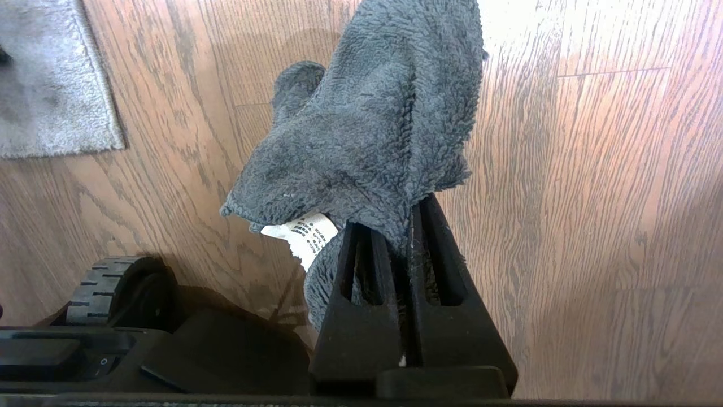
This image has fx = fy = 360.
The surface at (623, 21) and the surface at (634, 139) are 128 mm apart.
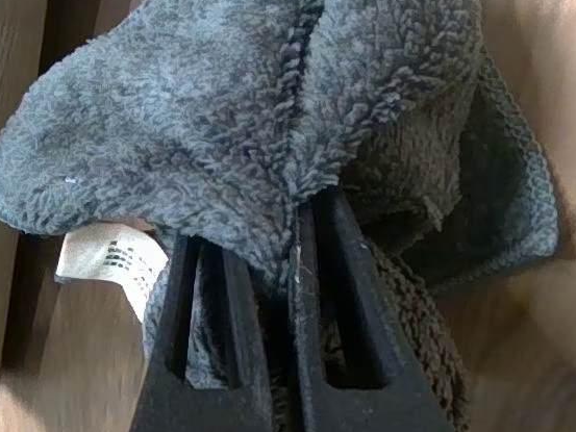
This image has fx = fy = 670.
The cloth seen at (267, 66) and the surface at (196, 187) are 24 mm apart.
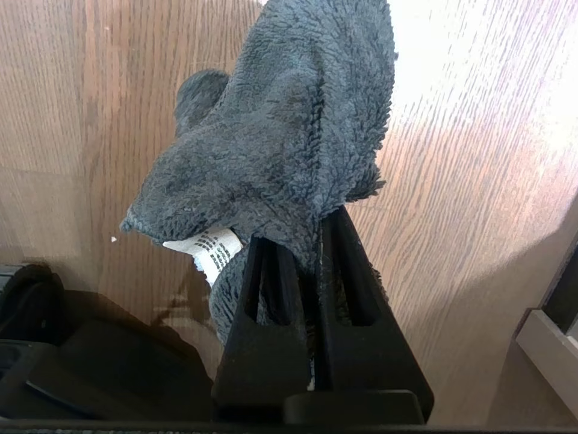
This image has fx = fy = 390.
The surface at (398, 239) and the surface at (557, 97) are 218 mm apart.
